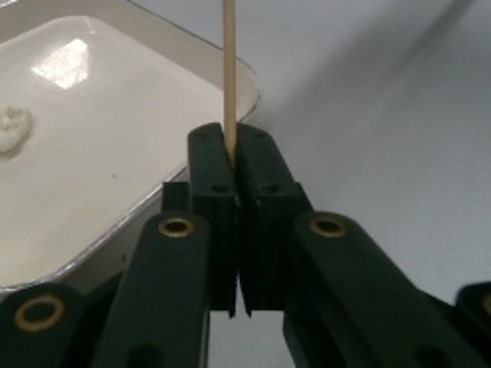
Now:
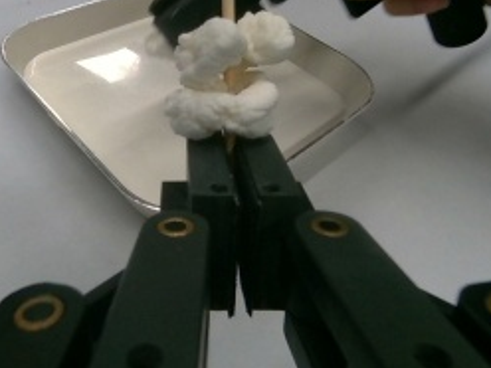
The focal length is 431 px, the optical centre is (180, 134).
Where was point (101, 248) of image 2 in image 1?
out of view
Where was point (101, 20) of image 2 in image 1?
out of view
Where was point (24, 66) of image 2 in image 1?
out of view
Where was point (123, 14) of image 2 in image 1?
out of view
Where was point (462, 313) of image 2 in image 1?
on the gripper
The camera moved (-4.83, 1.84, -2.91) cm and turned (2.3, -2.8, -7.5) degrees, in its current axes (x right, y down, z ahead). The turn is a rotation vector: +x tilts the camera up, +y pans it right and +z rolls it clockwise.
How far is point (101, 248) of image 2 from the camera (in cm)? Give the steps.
In image 1: out of view, so can't triangulate
Estimated depth ≈ 15.8 cm
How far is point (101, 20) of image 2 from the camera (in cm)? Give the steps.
In image 1: out of view, so can't triangulate
Estimated depth ≈ 25.5 cm
